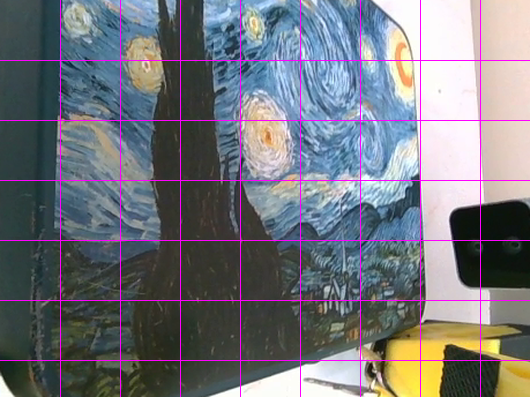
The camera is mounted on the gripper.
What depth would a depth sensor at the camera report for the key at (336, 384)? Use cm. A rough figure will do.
27
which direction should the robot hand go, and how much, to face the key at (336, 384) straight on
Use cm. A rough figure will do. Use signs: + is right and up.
[8, -14]
